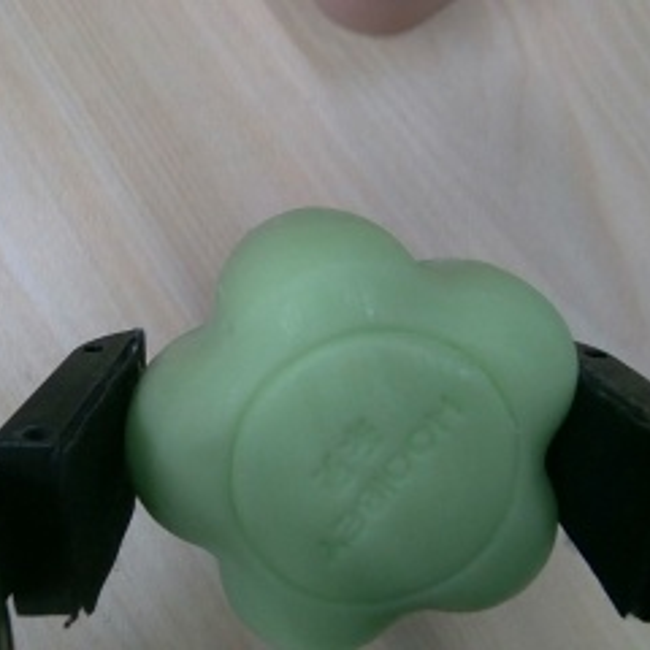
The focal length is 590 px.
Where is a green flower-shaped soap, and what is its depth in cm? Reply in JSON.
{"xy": [345, 418], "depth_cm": 7.0}
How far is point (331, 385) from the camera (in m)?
0.069
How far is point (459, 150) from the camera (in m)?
0.162
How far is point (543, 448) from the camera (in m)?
0.081
